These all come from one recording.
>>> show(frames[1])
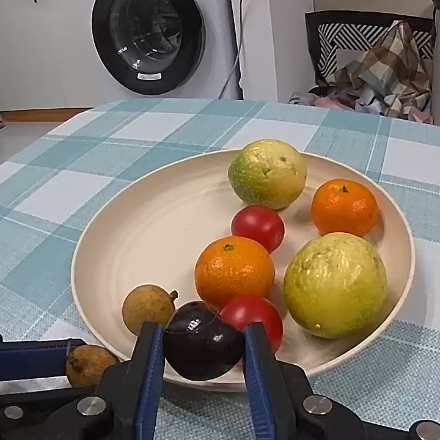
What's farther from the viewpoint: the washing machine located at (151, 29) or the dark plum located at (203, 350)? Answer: the washing machine
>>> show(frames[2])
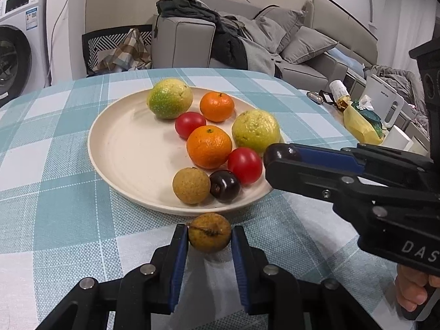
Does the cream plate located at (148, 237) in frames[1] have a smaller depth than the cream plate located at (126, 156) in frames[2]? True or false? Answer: false
